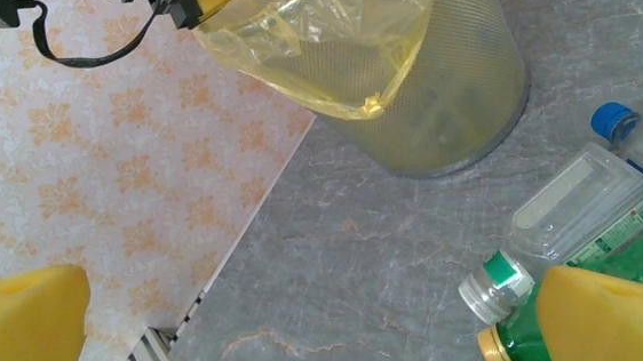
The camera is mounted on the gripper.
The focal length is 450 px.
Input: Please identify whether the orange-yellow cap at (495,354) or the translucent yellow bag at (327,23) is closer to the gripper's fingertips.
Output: The translucent yellow bag
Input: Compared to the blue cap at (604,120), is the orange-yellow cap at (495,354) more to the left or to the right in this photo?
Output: Left
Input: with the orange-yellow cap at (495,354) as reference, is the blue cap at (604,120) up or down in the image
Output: Up
